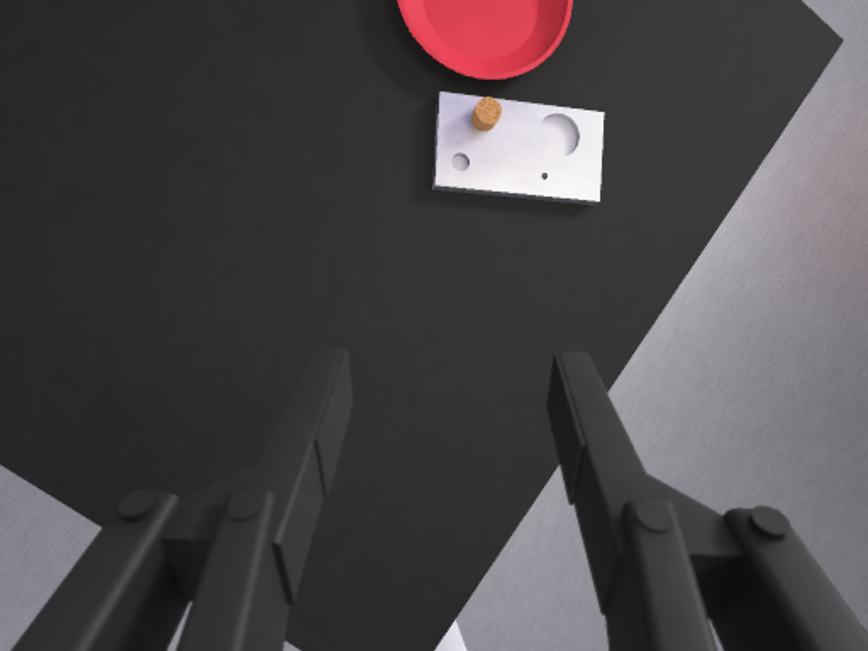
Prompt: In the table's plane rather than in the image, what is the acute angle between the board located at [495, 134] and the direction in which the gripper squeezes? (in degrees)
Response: 2

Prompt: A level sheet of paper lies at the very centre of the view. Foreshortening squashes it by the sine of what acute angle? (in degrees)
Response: 81

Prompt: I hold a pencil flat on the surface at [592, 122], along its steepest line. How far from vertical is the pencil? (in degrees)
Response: 90

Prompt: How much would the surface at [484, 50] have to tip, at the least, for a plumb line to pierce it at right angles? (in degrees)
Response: 1

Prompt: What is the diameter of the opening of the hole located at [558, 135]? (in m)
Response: 0.04

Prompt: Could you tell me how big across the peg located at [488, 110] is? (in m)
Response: 0.02

